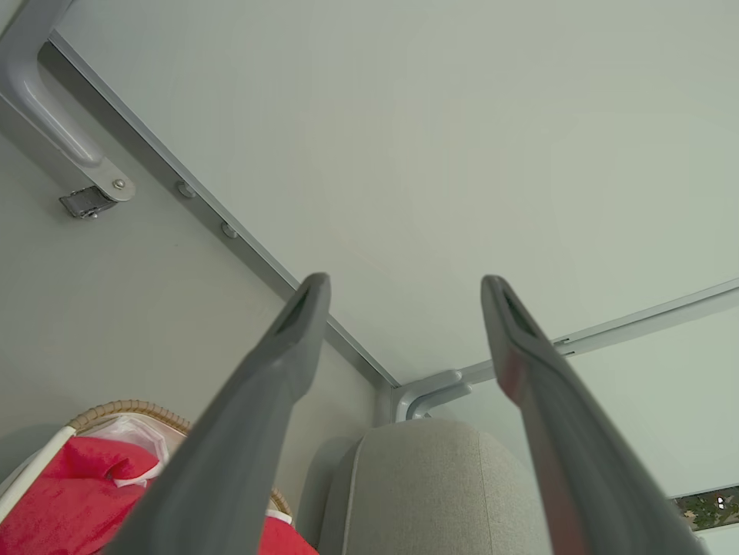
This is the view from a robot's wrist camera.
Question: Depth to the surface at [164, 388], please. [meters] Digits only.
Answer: 0.553

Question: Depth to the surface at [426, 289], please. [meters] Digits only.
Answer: 0.757

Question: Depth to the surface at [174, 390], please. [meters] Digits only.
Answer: 0.565

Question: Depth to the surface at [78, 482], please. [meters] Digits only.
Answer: 0.310

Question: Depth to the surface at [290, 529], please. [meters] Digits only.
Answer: 0.432

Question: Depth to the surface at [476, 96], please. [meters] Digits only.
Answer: 0.510

